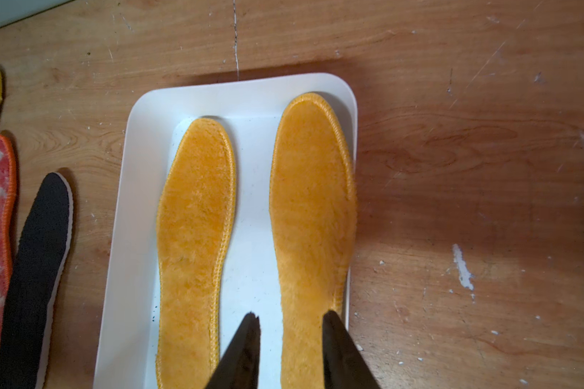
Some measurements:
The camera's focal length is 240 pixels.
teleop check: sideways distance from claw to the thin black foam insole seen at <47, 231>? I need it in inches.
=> left 10.8 in
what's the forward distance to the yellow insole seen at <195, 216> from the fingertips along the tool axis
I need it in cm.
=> 11.4 cm
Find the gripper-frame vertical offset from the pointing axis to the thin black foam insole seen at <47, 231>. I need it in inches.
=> down 2.9 in
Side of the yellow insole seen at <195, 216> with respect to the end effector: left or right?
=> left
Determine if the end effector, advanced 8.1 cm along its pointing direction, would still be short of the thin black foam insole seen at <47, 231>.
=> yes
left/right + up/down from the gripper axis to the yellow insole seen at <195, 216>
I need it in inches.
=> left 3.3 in / down 1.0 in
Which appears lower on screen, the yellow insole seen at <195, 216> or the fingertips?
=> the fingertips
